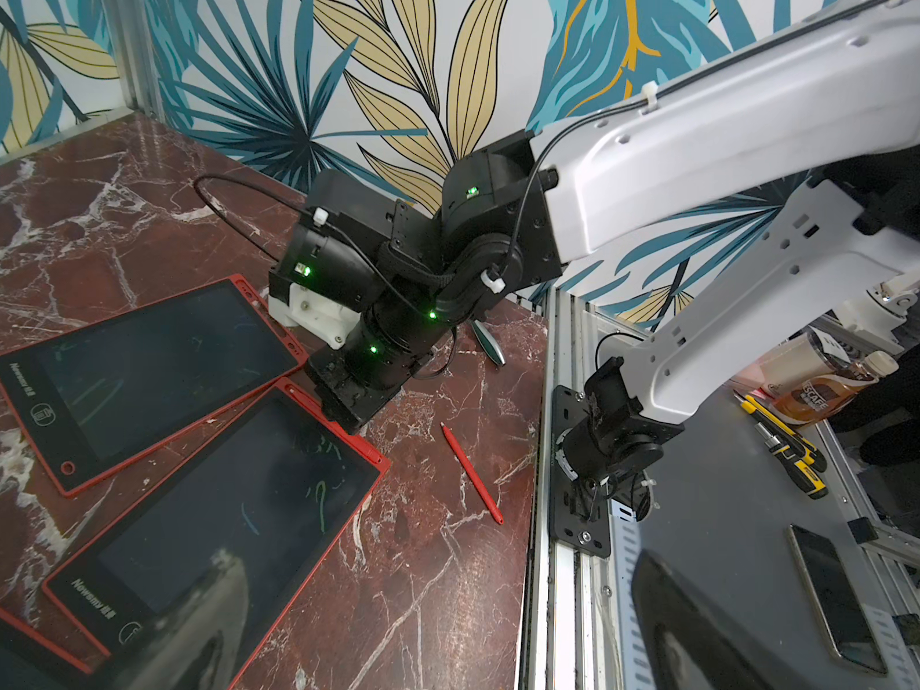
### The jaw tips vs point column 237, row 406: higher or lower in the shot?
The jaw tips are lower in the shot.

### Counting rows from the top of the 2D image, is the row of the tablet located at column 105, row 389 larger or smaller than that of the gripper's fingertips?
The row number is smaller for the tablet located at column 105, row 389.

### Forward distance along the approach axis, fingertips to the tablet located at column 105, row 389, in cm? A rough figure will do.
Close to 23 centimetres.

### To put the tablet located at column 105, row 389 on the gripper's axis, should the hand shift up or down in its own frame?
For pointing at the tablet located at column 105, row 389, the required vertical shift in the gripper frame is down.

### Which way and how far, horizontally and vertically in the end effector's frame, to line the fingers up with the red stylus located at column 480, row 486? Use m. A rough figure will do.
Move the gripper 0.05 metres right and 0.23 metres down.

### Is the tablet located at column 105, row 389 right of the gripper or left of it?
From what I can see, left.

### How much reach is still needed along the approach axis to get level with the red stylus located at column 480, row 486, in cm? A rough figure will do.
25 centimetres from the fingertips.

